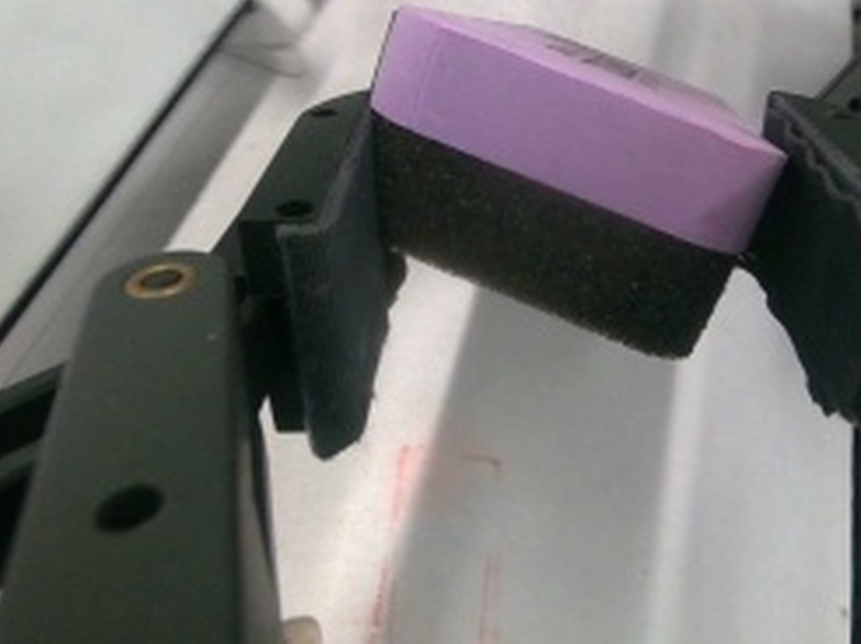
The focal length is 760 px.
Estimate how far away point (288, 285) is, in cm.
8.1
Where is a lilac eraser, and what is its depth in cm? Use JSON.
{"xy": [547, 110], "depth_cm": 9.6}
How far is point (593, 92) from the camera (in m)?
0.095
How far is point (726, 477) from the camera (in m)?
0.193
